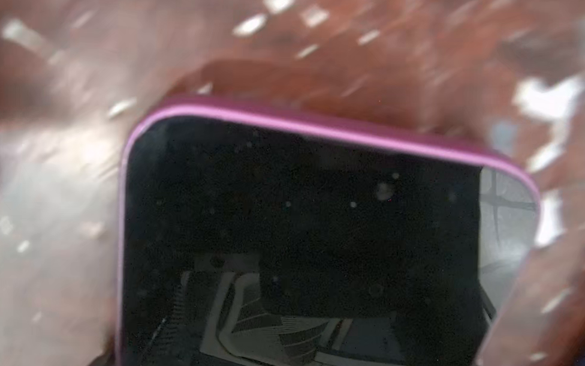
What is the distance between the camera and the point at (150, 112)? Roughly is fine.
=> 67 mm
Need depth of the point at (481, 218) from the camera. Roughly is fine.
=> 76 mm
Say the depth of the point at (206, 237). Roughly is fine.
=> 76 mm
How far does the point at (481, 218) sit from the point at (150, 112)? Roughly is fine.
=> 62 mm
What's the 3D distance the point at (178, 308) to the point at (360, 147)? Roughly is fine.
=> 46 mm
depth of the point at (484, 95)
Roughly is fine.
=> 72 mm
